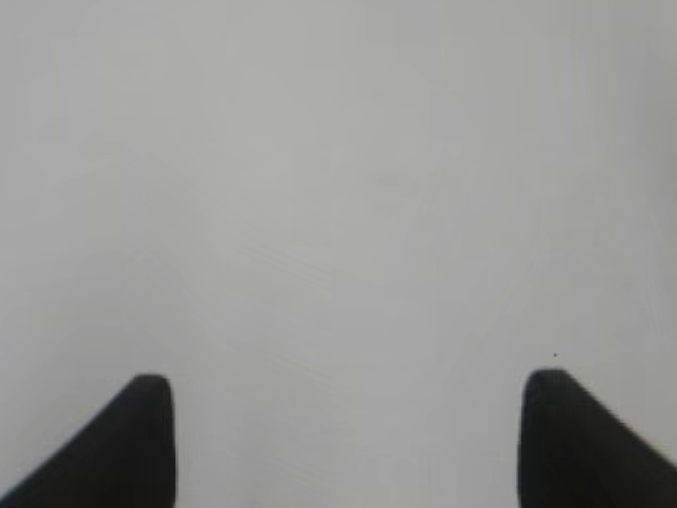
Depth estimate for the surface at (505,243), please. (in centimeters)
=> About 43.0 cm from the camera.
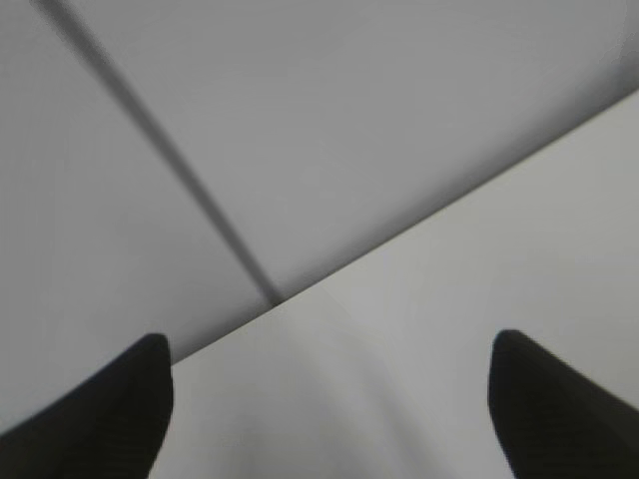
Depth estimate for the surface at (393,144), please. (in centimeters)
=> About 33.3 cm from the camera.
